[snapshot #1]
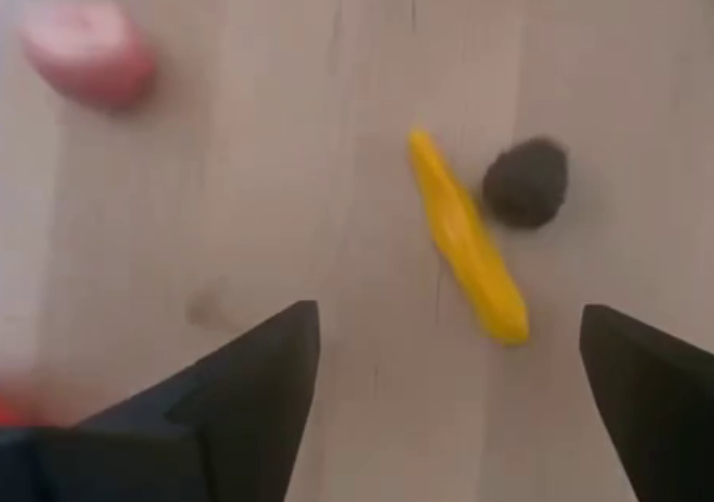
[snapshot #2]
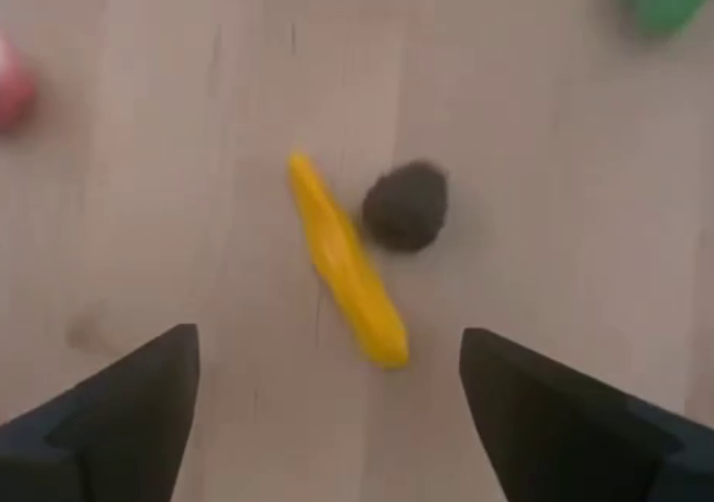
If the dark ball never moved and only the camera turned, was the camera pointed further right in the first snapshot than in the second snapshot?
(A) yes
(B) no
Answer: (B) no
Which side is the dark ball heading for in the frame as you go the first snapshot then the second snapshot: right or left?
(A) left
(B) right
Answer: (A) left
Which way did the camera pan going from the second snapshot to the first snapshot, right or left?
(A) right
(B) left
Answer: (B) left
